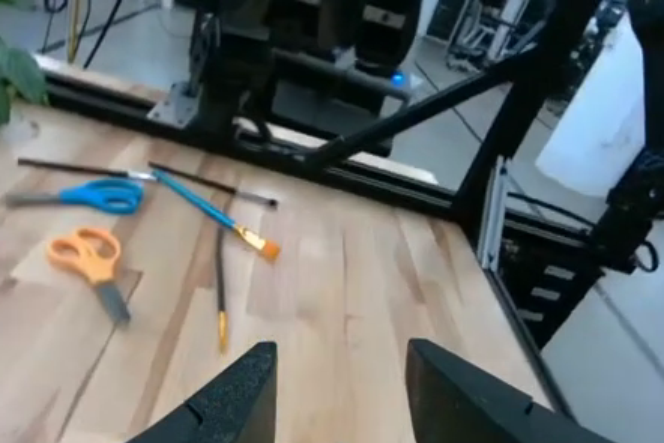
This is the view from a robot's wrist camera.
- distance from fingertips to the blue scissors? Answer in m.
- About 0.419 m
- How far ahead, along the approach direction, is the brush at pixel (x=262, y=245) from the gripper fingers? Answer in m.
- About 0.365 m
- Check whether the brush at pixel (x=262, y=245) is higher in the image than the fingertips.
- Yep
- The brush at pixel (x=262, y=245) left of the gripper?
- Yep
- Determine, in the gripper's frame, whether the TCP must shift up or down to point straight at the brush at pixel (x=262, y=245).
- Down
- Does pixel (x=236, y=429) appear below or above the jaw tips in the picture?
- Below
